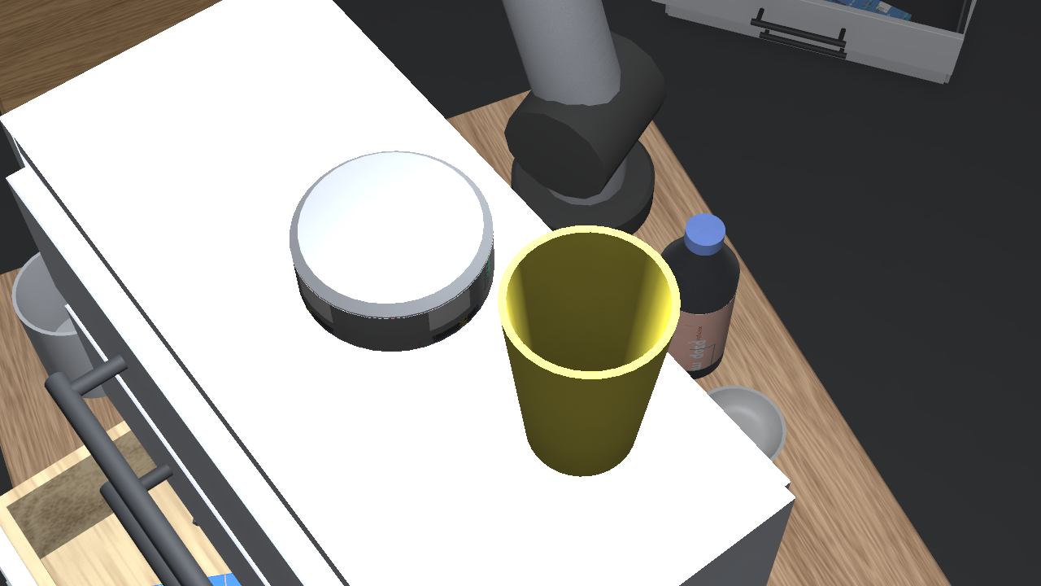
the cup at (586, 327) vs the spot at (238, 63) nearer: The cup at (586, 327)
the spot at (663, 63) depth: 2.71 m
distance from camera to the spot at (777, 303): 2.44 m
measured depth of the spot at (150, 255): 0.68 m
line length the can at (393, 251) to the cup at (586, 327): 0.09 m
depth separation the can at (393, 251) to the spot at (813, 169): 1.95 m
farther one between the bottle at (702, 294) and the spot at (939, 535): The spot at (939, 535)
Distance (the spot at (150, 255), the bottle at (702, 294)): 0.59 m
